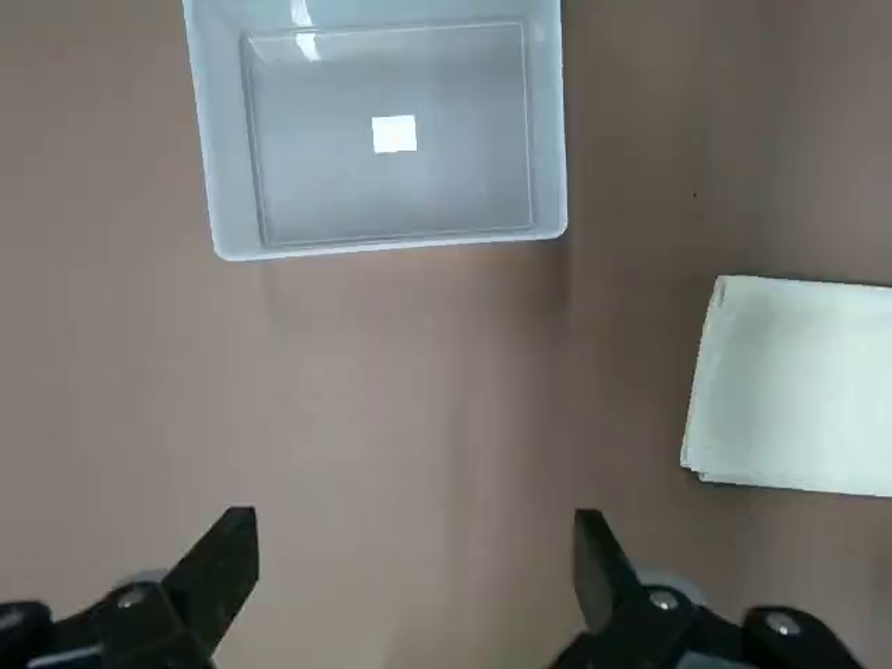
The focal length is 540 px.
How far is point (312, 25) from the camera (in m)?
0.550
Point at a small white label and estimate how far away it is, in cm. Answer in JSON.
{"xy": [395, 135], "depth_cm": 57.3}
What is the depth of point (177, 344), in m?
0.600
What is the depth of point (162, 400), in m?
0.609
